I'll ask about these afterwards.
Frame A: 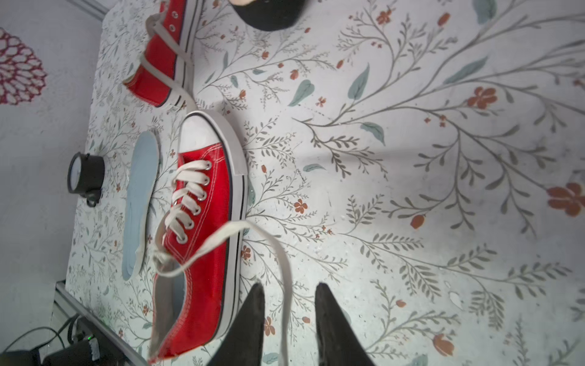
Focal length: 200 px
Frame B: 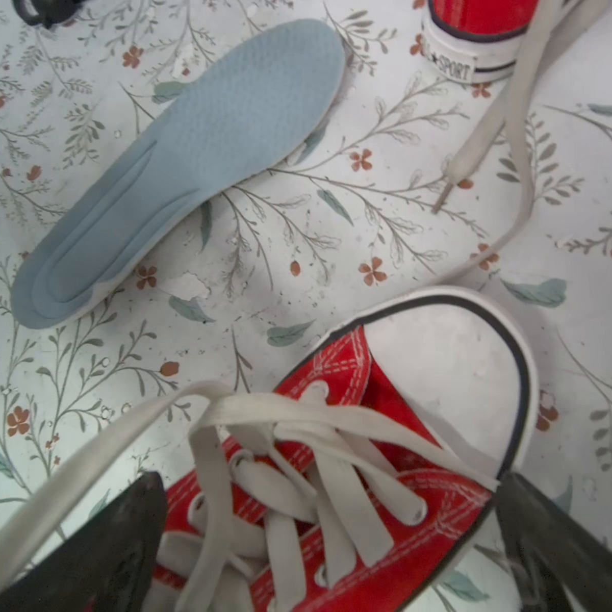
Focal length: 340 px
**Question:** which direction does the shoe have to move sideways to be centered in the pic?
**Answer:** left

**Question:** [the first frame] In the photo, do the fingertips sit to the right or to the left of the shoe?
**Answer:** right

